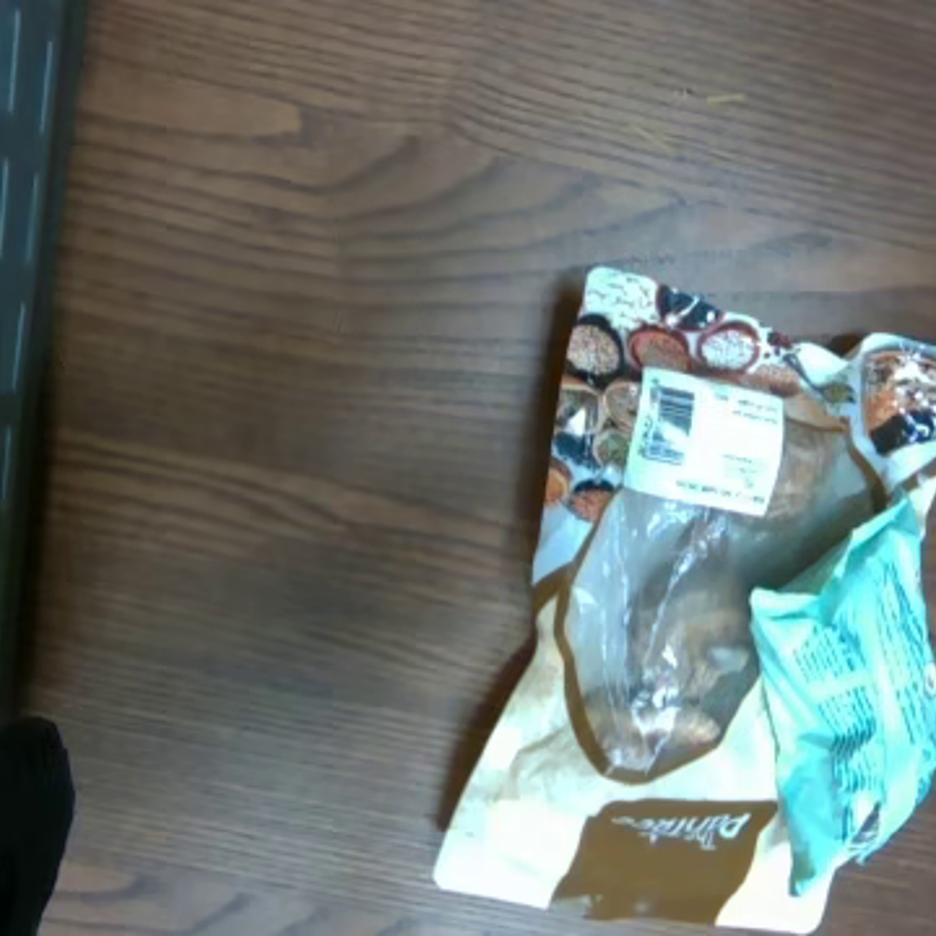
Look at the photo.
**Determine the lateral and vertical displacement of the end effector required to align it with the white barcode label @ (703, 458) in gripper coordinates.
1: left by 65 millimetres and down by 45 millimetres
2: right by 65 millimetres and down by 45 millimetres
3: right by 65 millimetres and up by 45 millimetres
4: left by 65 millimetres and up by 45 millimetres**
2

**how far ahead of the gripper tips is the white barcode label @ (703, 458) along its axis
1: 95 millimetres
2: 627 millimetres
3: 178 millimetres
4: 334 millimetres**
3

